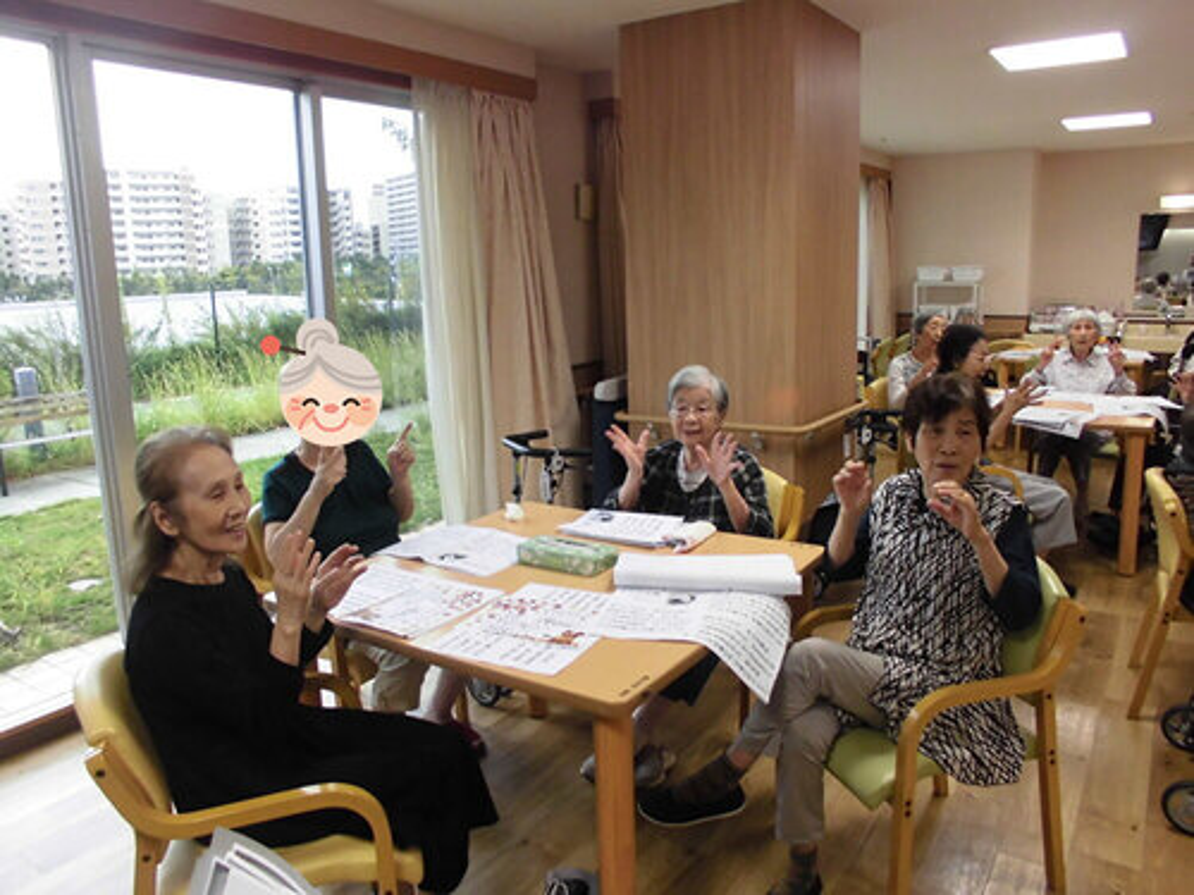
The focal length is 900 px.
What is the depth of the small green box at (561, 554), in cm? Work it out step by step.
Endpoints: (517, 547), (615, 563)
Physical span ≈ 24.6 cm
Apparent span = √((615 - 517)² + (563 - 547)²) = 99 px
Depth = focal length × physical span / apparent span = 900 × 24.6 / 99 = 223.6 cm
